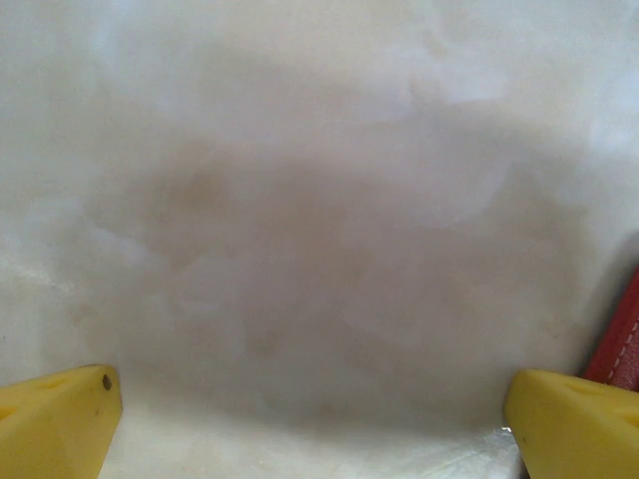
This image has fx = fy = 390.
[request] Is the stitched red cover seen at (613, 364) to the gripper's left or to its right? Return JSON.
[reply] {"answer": "right"}
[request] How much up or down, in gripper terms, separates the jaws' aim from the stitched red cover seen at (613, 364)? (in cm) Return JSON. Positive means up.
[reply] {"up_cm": 0.9}
